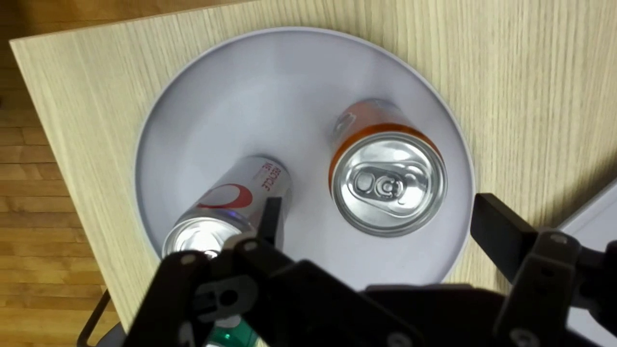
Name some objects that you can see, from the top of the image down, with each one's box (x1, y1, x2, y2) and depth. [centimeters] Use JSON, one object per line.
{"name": "white tray", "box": [135, 27, 475, 289], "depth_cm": 25.8}
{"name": "silver soda can", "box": [328, 99, 447, 237], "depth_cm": 16.6}
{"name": "silver soda can", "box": [162, 156, 292, 258], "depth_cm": 19.2}
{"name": "white tray", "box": [559, 180, 617, 347], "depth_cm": 27.1}

